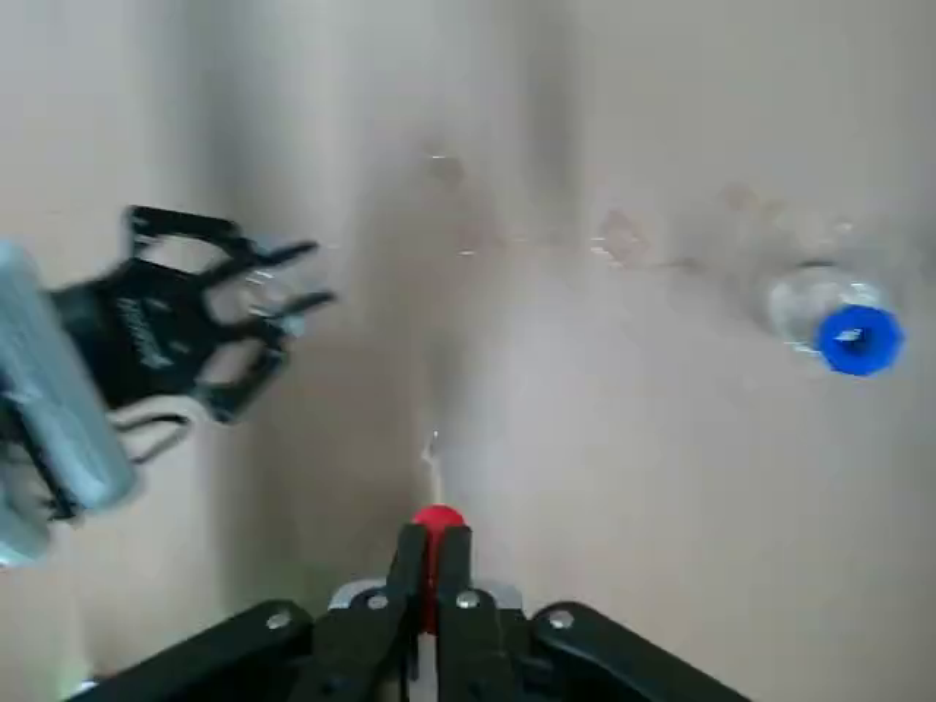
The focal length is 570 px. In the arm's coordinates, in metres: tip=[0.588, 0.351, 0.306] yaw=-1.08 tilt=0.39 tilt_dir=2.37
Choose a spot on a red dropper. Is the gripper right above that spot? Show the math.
Red dropper: pixel (435, 519)
Going straight down, the gripper lands at: (603, 338)
Gap right in the picture ≈ -0.001 m
Gap up in the picture ≈ 0.009 m (measured in the arm's xy plane; from this camera angle, the point appears below the landing spot)
Picture right, in the arm's axes = (cos(yaw), sin(yaw)) = (cos(-1.08), sin(-1.08)) = (0.471, -0.882)
Picture up, in the arm's axes = (-sin(yaw), cos(yaw)) = (0.882, 0.471)
Move = gap right × picture right + gap up × picture up = -0.001 × (0.471, -0.882) + 0.009 × (0.882, 0.471) = (0.007, 0.005) m
New position = tip + move = (0.588, 0.351) + (0.007, 0.005) = (0.595, 0.356) m
Length of the move = √(0.007² + 0.005²) = 0.009 m
Lined up (within 0.02 m)? 0.009 < 0.02, so yes
